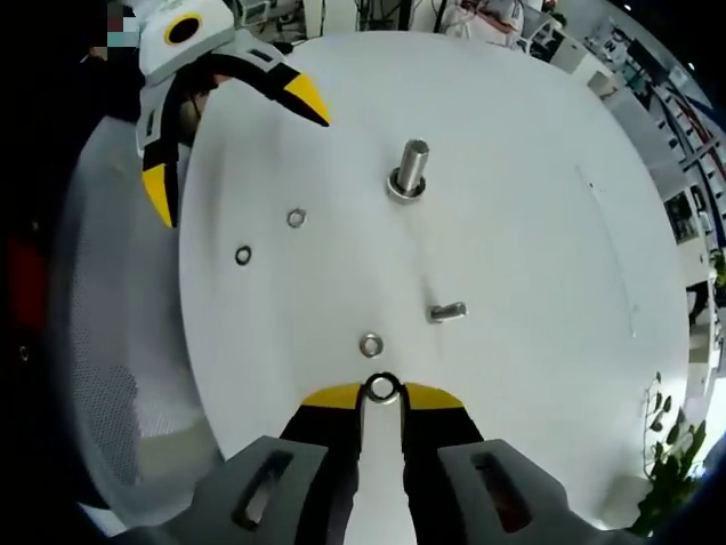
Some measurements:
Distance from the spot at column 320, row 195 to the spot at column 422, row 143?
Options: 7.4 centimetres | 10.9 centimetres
10.9 centimetres
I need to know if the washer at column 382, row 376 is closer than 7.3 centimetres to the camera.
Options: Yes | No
No
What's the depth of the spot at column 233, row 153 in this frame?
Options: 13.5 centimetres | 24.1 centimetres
24.1 centimetres
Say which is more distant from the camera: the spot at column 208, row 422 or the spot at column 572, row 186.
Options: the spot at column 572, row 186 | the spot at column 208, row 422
the spot at column 572, row 186
